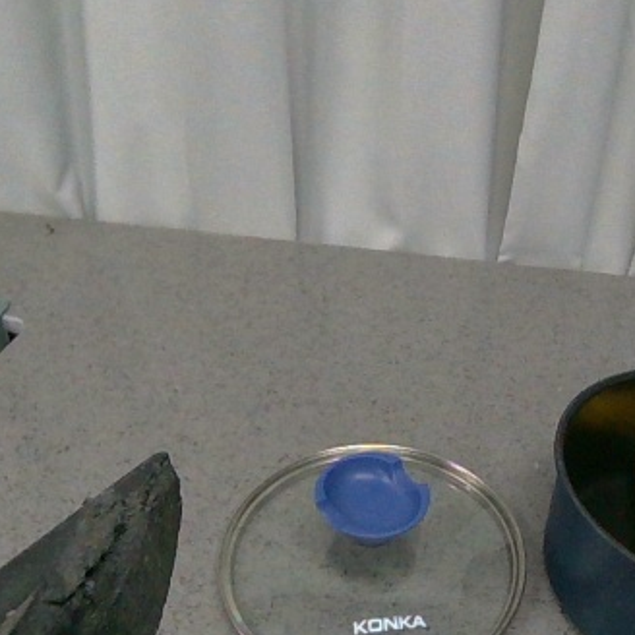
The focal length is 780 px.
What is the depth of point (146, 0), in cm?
63.7
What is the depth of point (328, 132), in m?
0.692
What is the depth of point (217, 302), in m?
0.648
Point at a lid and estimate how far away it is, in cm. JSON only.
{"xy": [372, 566], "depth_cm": 42.5}
